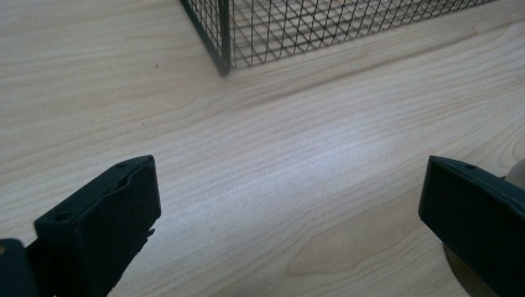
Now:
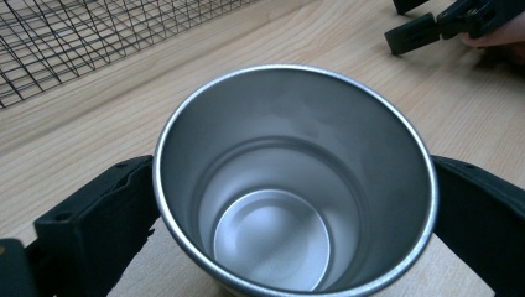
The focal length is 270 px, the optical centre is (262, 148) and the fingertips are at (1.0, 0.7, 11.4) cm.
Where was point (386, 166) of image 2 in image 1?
out of view
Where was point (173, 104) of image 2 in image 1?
[391, 97]
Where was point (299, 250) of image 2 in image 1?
out of view
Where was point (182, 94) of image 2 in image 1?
[397, 90]
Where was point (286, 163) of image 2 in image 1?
out of view
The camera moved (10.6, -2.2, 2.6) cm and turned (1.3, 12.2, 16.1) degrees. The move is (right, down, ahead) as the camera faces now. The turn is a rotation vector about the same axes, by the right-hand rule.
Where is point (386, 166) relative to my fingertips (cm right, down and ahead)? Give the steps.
Match in image 1: out of view, so can't triangulate
Estimated depth: about 8.3 cm
Right of the camera = (x - centre x) * depth / focal length = (386 - 262) * 8.3 / 270 = 3.8 cm
Down from the camera = (y - centre y) * depth / focal length = (166 - 148) * 8.3 / 270 = 0.6 cm
From the fingertips = (right, down, depth) - fingertips = (3.8, 0.6, 8.3) - (1.0, 0.7, 11.4) = (2.8, -0.1, -3.1) cm
Would the fingertips close on that exact spot? maybe
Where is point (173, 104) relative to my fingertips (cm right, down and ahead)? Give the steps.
Match in image 1: (391, 97)
Lens distortion: small
Corrected for the turn = (391, 97) rotated by (-1.3, -12.2, -16.1) degrees = (310, 83)
Shift in x = 310 - 173 = 137 px
Pixels from centre = 310 - 262 = 48 px
Depth = (focal length * move right - pixels from centre * move ahead) / shift = (270 * 10.6 - 48 * 2.6) / 137 = (2862 - 124.8) / 137 = 2737.2 / 137 = 20.0 cm
Right of the camera = (x - centre x) * depth / focal length = (173 - 262) * 20.0 / 270 = -6.6 cm
Down from the camera = (y - centre y) * depth / focal length = (104 - 148) * 20.0 / 270 = -3.3 cm
From the fingertips = (right, down, depth) - fingertips = (-6.6, -3.3, 20.0) - (1.0, 0.7, 11.4) = (-7.6, -4.0, 8.6) cm
Would the fingertips close on that exact spot? no
